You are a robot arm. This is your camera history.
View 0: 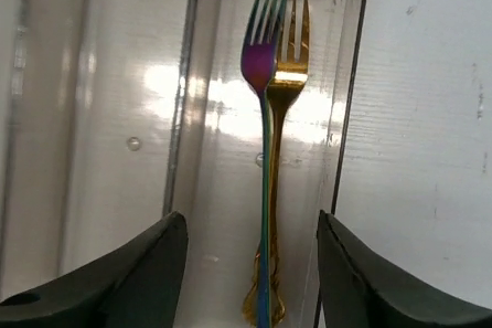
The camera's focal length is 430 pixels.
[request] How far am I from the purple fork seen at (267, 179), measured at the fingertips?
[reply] 10.4 centimetres
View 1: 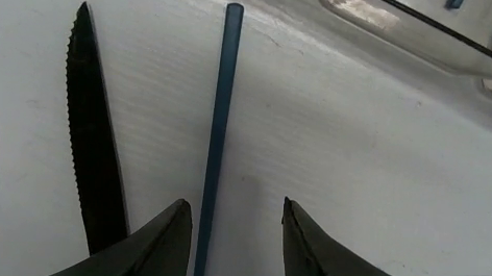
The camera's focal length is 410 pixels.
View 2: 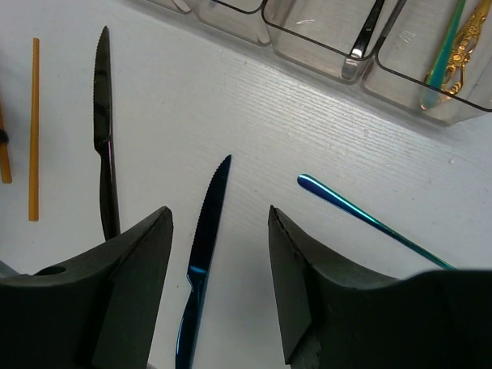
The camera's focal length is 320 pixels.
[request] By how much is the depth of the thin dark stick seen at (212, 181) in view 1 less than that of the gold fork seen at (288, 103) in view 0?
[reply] 6.1 centimetres
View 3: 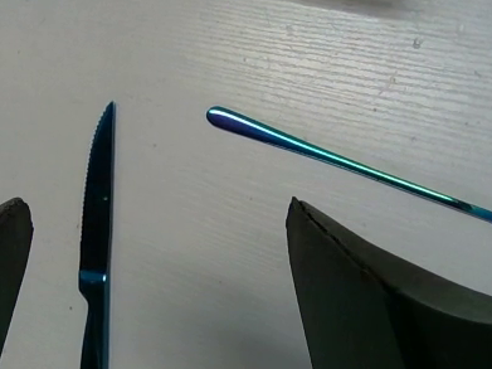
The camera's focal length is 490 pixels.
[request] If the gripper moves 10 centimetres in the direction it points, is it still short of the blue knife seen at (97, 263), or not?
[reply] No
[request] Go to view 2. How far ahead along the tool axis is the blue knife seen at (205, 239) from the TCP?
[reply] 5.6 centimetres
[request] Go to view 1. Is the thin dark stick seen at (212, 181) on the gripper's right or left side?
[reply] Left
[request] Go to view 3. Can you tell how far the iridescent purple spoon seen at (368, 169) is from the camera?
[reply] 25.3 centimetres
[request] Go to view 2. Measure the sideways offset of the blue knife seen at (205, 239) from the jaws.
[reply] 1.9 centimetres to the left
